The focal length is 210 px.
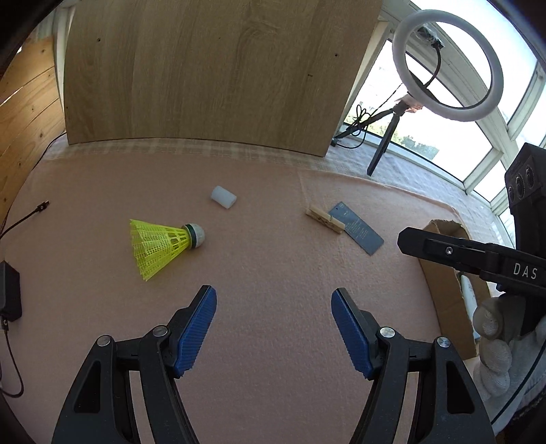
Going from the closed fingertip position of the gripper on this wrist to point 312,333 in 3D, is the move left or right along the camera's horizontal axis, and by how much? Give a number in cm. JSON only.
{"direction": "right", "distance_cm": 4.1}

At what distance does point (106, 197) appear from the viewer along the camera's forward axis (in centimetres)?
22.0

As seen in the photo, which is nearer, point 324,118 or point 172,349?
point 172,349

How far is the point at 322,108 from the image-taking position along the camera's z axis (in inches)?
12.80

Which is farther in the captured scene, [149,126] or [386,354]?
[149,126]

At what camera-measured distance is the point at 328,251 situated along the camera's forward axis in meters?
0.271

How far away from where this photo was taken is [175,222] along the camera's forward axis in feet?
0.765

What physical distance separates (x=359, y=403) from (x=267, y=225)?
0.826 ft

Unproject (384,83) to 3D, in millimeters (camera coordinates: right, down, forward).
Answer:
(278, -376, 373)

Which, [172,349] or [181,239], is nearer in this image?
[172,349]

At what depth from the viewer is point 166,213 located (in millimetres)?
236

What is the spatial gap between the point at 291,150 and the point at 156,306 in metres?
0.345

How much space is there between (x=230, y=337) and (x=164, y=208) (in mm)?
172

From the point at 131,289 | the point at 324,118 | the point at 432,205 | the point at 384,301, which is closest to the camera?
the point at 131,289

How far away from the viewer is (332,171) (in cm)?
38.5

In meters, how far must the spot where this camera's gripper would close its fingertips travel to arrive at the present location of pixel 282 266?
0.111

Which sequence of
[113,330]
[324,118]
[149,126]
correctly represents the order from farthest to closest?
[324,118] > [149,126] > [113,330]

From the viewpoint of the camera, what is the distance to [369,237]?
1.010ft

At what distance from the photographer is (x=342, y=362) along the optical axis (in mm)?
192

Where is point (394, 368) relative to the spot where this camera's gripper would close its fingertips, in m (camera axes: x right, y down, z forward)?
(0.039, 0.009, -0.081)

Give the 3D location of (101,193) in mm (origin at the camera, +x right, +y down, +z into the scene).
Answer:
(-246, -57, 220)

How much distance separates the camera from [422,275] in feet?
0.986

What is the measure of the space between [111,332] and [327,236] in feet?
0.948

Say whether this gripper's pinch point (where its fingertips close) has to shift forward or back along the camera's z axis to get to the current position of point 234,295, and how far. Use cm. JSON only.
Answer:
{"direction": "forward", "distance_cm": 7.6}

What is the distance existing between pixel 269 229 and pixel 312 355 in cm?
15.9

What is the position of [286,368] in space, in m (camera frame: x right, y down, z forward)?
(0.013, 0.134, 0.178)

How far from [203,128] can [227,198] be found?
0.162 metres
